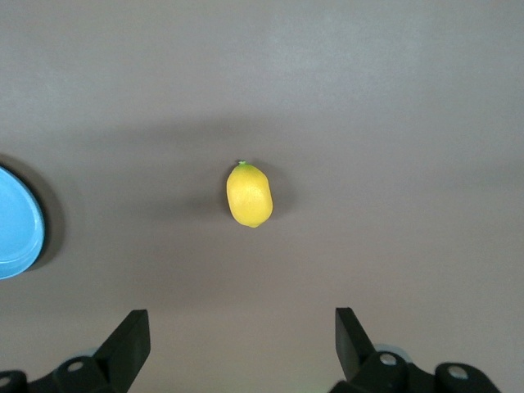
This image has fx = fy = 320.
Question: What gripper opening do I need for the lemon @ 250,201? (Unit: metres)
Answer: 0.057 metres.

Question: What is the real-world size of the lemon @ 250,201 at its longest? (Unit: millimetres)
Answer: 94 millimetres.

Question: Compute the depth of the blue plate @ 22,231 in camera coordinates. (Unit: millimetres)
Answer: 480 millimetres.

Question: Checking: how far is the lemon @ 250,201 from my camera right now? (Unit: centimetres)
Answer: 41.5 centimetres.

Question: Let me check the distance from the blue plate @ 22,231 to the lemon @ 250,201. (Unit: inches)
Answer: 14.2 inches.

